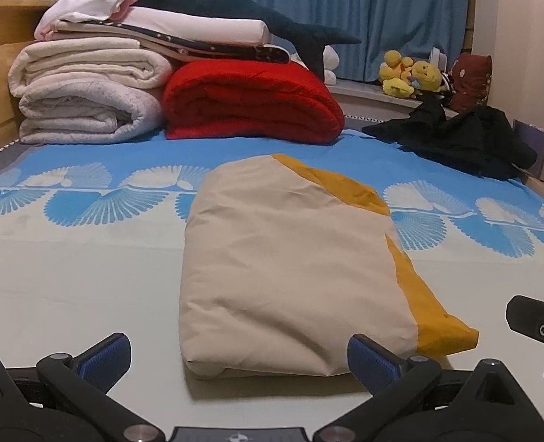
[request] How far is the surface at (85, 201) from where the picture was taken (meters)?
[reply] I'd say 0.624 meters.
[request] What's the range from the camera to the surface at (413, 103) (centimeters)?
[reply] About 148.2 centimeters from the camera.
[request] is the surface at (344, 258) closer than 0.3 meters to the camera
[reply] nope
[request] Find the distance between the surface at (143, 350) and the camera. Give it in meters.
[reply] Close to 0.327 meters.
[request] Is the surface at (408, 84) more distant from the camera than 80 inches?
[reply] nope
